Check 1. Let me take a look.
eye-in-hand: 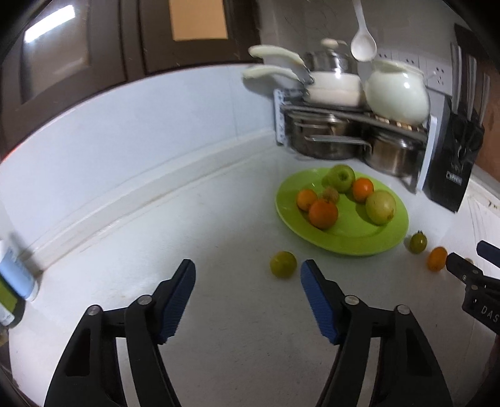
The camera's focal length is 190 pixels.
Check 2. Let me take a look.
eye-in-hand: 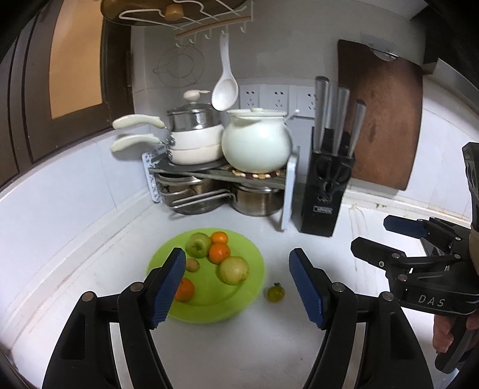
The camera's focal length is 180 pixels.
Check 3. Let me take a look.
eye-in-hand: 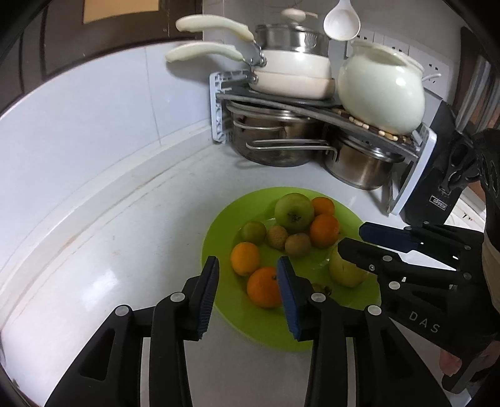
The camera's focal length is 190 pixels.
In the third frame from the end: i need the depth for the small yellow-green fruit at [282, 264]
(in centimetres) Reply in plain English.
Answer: 19.2 centimeters or so.
